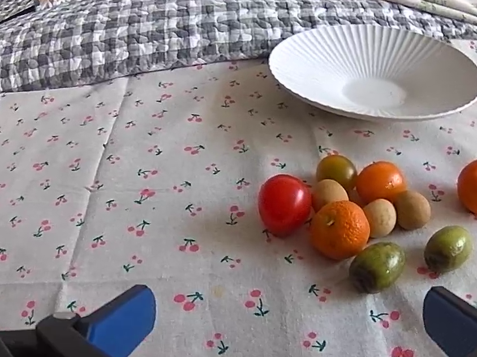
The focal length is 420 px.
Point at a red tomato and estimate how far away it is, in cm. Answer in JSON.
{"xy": [284, 199], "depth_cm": 26.9}
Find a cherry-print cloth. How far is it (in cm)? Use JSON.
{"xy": [80, 194], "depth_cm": 32.0}
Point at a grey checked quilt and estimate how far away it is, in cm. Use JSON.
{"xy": [165, 13], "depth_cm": 48.5}
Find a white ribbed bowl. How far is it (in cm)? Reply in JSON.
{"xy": [366, 72], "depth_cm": 45.1}
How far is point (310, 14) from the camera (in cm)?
49.9
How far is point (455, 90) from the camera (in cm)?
38.6
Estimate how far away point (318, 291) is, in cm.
24.7
